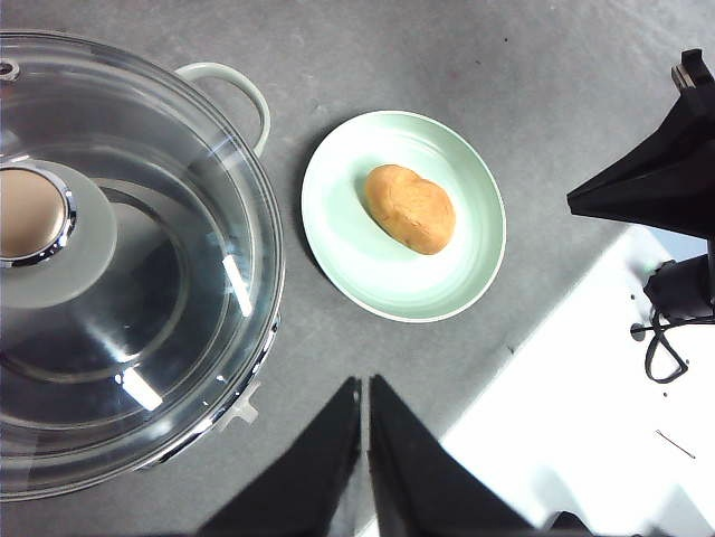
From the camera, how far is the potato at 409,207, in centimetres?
around 44.2 cm
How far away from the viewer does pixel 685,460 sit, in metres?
around 0.529 m
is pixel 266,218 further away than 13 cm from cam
yes
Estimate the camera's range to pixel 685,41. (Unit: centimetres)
around 69.4 cm
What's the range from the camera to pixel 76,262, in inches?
around 9.1 in
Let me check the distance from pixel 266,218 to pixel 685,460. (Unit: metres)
around 0.505 m
